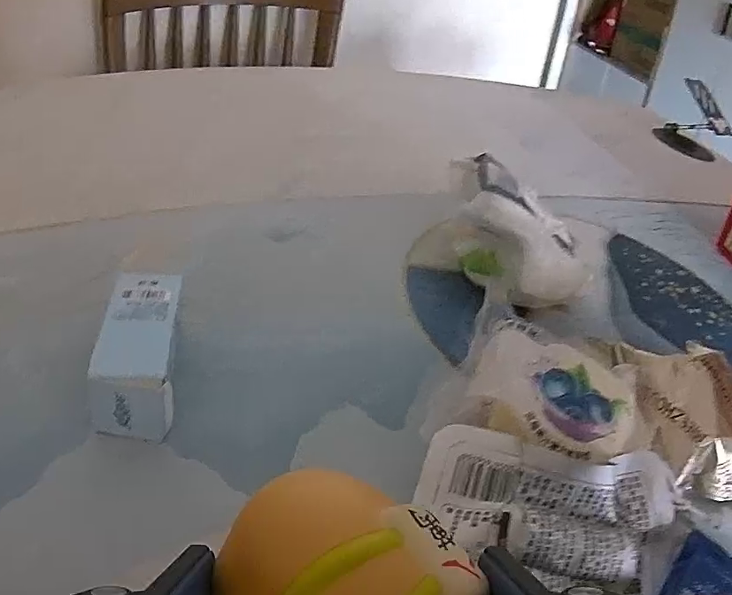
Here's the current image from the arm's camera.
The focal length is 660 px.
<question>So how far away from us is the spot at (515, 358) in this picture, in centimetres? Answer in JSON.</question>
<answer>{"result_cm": 25.3}</answer>
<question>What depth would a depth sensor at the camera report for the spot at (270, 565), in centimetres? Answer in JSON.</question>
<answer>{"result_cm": 12.2}</answer>
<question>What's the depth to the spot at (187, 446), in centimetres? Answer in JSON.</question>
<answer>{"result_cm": 25.1}</answer>
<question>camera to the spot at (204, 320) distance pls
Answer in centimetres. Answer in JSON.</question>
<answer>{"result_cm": 31.7}</answer>
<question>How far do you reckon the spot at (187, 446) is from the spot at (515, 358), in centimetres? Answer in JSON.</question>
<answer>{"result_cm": 13.4}</answer>
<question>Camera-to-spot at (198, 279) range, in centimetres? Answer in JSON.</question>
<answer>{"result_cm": 34.4}</answer>
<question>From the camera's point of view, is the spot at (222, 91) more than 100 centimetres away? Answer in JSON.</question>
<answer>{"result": false}</answer>
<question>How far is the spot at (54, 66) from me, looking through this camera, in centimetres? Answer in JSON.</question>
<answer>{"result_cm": 113.3}</answer>
